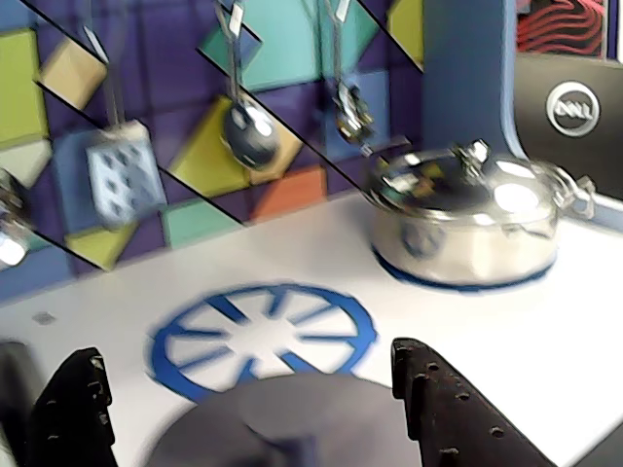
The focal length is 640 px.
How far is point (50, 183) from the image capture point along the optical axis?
1.053 feet

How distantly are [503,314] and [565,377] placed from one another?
0.052m

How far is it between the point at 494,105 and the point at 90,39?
0.245 m

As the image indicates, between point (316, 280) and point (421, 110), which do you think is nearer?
point (316, 280)

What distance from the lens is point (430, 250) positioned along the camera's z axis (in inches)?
12.22

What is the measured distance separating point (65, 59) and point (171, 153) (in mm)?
77

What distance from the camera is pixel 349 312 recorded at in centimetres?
29.9

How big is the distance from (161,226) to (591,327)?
0.237 metres

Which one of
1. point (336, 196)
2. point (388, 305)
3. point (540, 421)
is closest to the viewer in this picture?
point (540, 421)

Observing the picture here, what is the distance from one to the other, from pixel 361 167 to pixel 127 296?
0.187m

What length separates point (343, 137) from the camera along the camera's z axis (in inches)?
16.59

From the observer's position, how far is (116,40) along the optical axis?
0.319 m

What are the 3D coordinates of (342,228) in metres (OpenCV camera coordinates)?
(0.005, -0.001, 0.394)

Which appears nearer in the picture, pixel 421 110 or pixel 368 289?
pixel 368 289

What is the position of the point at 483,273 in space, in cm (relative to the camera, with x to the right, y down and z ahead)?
(7.2, 2.1, 30.8)

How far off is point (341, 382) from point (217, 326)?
7.7 cm

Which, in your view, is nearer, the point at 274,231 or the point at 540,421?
the point at 540,421

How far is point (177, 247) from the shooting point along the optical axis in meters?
0.380

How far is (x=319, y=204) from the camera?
43.0cm

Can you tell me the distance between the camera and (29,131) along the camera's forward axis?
1.009 feet

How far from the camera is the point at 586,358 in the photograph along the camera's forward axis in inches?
9.93

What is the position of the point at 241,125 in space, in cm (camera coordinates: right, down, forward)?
(-5.0, -5.8, 34.9)

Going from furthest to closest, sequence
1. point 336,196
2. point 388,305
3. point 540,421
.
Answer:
point 336,196 > point 388,305 > point 540,421
